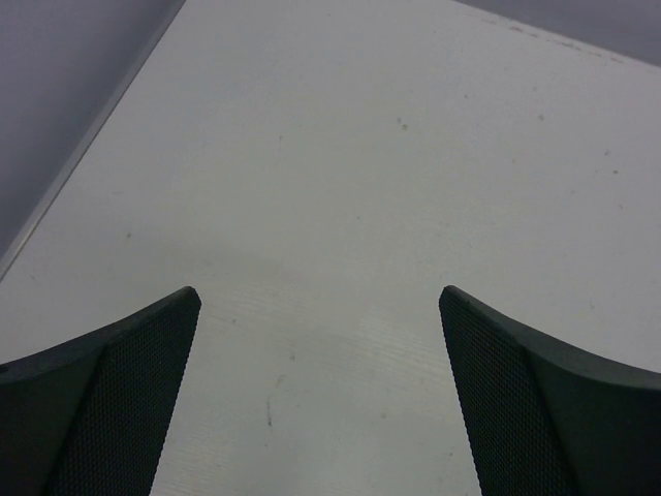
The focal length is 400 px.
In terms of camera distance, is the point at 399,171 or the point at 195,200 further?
the point at 399,171

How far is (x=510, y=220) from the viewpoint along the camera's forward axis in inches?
17.10

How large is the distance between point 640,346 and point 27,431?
488 millimetres

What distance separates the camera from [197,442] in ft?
1.053

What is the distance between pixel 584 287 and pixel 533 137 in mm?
188

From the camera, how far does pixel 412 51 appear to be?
51.3 centimetres

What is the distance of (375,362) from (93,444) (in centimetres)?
29.4

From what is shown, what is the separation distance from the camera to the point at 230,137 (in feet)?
1.417

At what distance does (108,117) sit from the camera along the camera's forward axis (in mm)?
427

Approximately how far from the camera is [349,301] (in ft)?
1.244

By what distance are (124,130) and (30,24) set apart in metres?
0.110

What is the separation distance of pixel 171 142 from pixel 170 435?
0.284 m

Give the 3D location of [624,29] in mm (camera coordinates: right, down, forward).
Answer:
(404, -311, 561)

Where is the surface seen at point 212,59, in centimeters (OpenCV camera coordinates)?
(-14.6, -22.5, 46.9)

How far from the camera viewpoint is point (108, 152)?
40.8 cm

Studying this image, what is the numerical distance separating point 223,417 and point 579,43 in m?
0.652

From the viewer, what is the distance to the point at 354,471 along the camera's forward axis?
32.6 cm

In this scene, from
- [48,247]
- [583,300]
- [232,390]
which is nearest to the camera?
[232,390]

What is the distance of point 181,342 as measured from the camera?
0.133 meters

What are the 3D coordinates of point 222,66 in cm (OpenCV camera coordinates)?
(-13.4, -21.5, 46.7)

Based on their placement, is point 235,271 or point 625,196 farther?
point 625,196

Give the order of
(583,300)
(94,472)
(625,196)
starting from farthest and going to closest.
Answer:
(625,196)
(583,300)
(94,472)

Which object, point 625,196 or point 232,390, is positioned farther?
point 625,196
